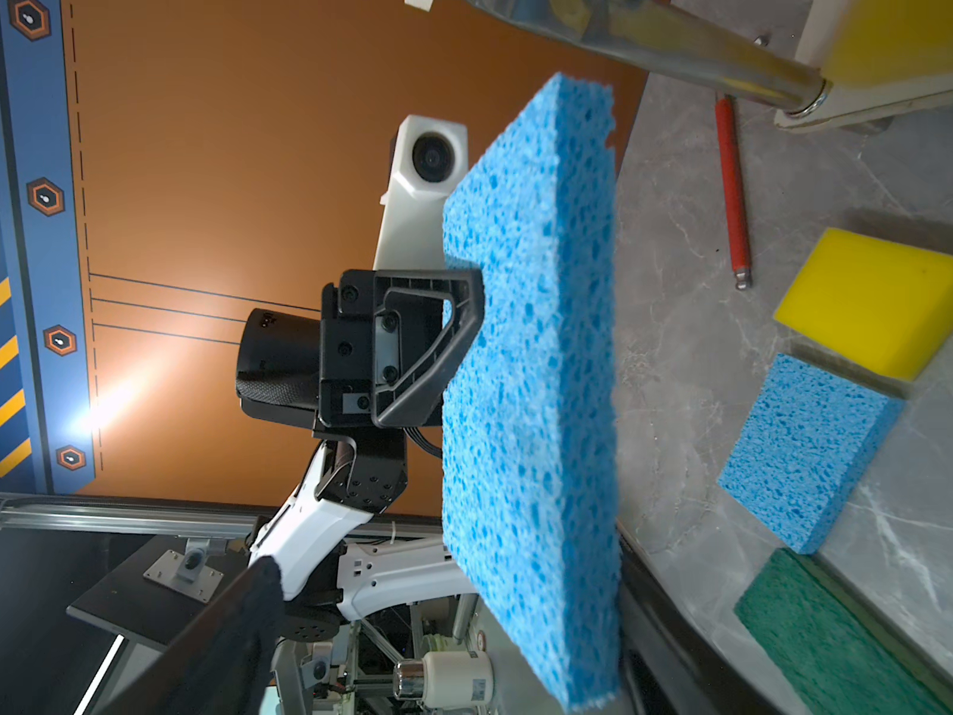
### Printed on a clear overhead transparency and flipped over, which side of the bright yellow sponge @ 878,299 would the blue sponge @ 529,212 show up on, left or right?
Right.

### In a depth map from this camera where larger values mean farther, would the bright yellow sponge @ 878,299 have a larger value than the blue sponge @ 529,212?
Yes.

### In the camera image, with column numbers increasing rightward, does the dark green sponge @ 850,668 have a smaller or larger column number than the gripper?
Larger.

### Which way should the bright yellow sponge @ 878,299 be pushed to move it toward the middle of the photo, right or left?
Left.

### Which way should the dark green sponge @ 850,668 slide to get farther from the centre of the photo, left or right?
Right.

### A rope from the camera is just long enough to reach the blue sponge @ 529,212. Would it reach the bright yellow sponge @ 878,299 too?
No.

